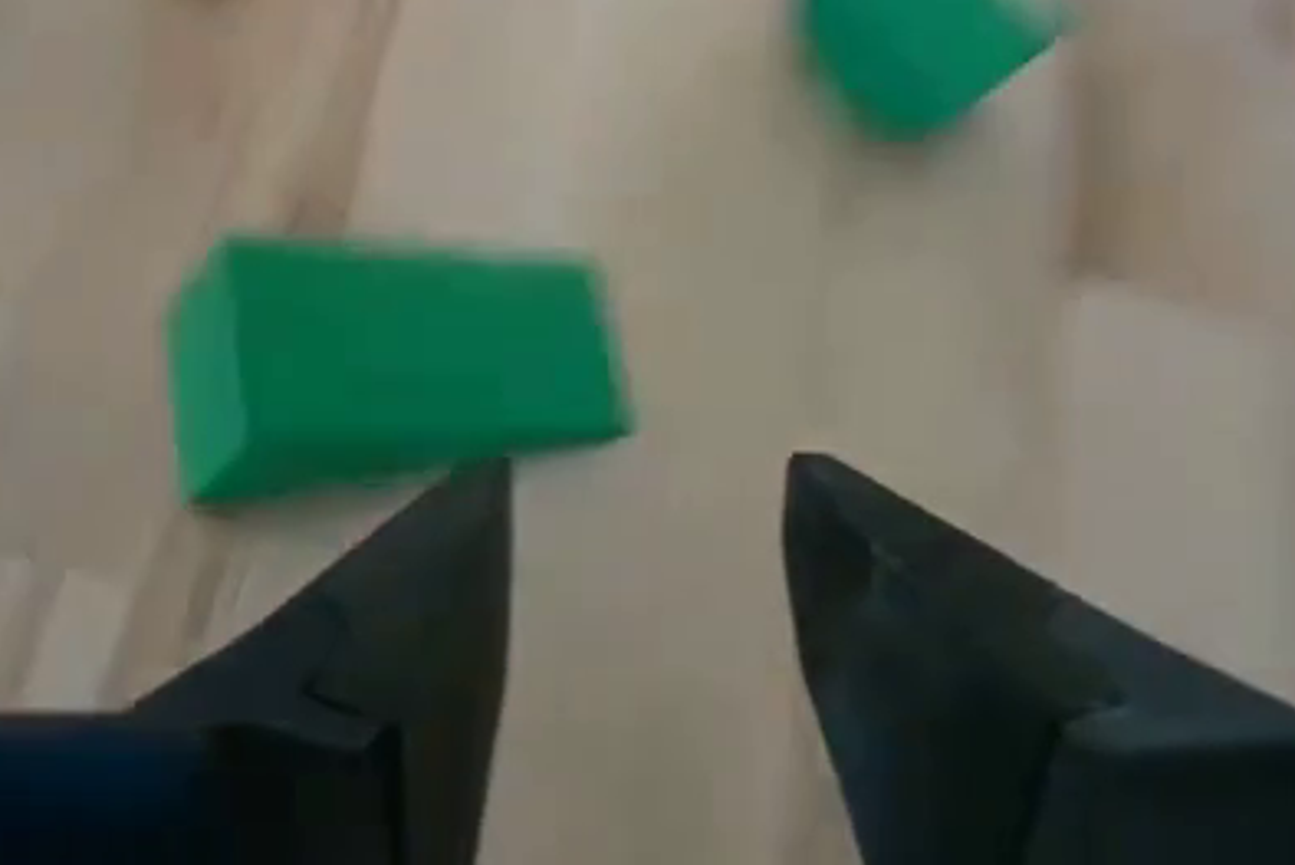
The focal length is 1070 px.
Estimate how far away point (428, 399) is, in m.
0.152
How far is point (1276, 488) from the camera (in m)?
0.192
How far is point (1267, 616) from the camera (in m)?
0.182
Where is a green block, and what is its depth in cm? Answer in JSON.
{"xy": [376, 360], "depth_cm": 15.0}
